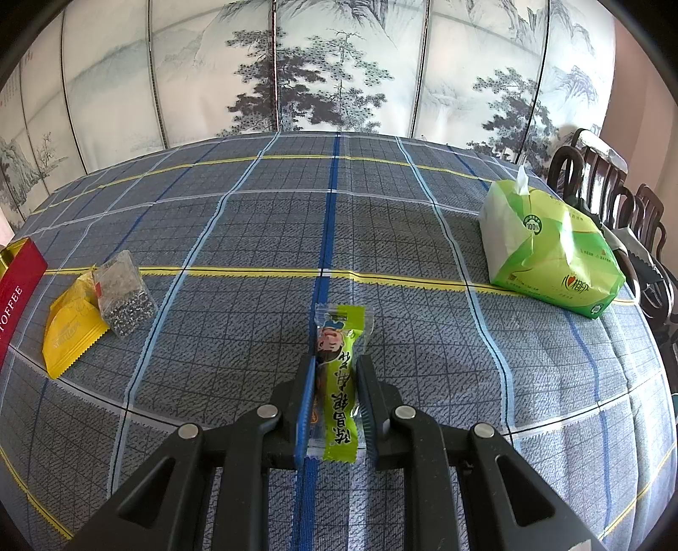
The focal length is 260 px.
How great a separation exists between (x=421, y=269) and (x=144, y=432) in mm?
201

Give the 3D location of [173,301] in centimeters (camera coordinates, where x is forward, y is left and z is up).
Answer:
(15.0, 10.6, -0.5)

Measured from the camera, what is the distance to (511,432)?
0.323 ft

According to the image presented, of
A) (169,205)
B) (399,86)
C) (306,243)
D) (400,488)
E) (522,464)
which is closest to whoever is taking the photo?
(522,464)

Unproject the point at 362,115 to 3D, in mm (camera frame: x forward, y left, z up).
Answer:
(750, -100, 616)

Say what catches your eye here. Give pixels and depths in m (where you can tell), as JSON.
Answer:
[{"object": "green tissue pack", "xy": [547, 250], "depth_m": 0.133}, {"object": "yellow snack packet", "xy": [70, 326]}, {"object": "green wrapped snack bar", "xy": [339, 377], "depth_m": 0.108}, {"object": "painted folding screen", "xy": [339, 76], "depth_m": 0.627}]

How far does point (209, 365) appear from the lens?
124 mm

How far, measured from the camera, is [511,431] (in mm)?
99

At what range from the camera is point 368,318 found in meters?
0.148

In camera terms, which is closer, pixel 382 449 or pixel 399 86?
pixel 382 449

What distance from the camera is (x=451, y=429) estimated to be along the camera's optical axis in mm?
70

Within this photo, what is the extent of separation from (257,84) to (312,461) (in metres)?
0.945

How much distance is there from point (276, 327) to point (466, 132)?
104.5cm

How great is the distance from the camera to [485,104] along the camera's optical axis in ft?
2.156

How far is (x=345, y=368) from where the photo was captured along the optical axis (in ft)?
0.362

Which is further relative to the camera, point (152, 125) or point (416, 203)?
point (152, 125)

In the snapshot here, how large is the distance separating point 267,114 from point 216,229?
0.757m

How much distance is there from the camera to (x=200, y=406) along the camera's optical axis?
4.29 inches
